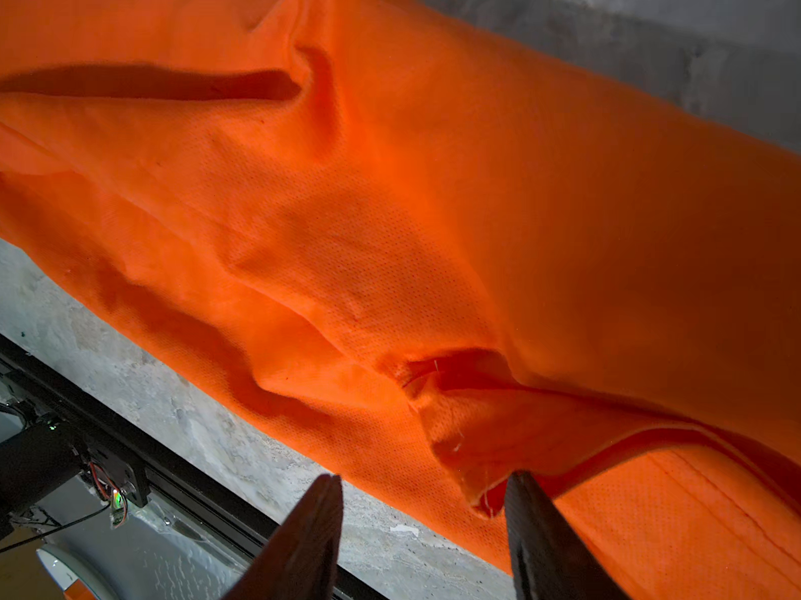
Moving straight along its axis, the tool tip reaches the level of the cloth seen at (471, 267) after 1.6 inches.
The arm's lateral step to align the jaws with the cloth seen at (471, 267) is 0.7 inches to the right.
